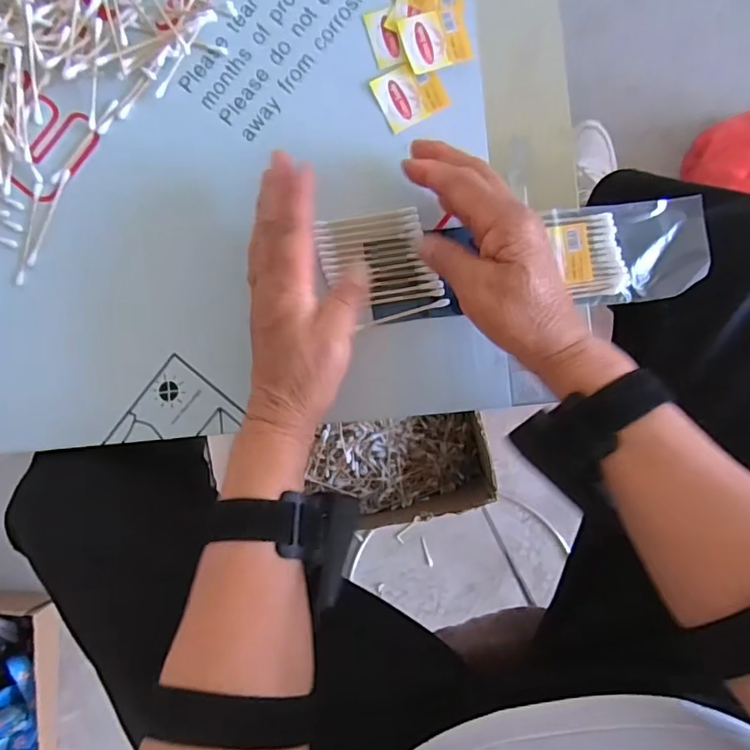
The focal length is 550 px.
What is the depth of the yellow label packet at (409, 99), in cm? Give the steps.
Edges: (380, 109), (439, 78)
True span ≈ 4.6 cm
Apparent span = √((439 - 380)² + (109 - 78)²) = 67 px
Distance = focal length × true span / apparent span = 550 × 4.6 / 67 = 37.8 cm
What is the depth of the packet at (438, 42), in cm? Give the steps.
Edges: (398, 37), (470, 37)
True span ≈ 4.9 cm
Apparent span = 470 - 398 = 72 px
Distance = focal length × true span / apparent span = 550 × 4.9 / 72 = 37.4 cm
